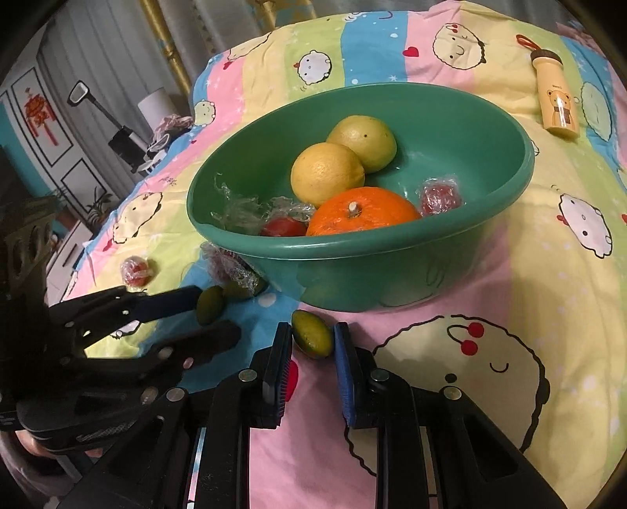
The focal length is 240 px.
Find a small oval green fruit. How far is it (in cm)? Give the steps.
Location: (312, 333)
Opposite edges: (308, 311), (318, 359)
Size in the image = √((318 − 308)² + (359 − 311)²) = 49 px
Actual size ≈ 2.5 cm
Distance = focal length × actual size ÷ size in the image = 240 × 2.5 ÷ 49 = 12.2 cm
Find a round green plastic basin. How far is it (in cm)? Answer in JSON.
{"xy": [450, 253], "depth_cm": 7.4}
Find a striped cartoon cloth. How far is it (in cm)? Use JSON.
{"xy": [510, 298], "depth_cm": 10.1}
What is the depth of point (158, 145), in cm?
58.2
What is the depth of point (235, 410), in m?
0.06
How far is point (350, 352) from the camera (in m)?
0.09
